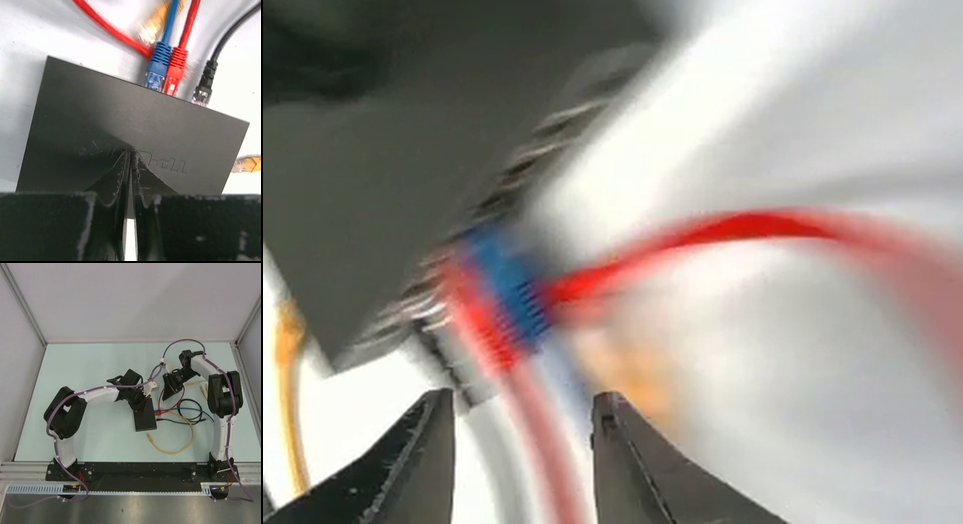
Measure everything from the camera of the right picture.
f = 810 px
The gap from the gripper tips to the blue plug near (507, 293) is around 0.072 meters.
